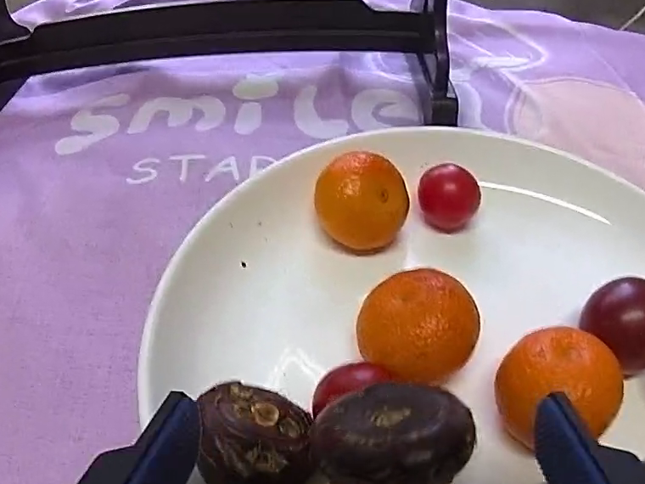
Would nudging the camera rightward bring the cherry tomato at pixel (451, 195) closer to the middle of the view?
yes
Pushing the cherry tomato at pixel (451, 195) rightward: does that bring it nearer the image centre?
no
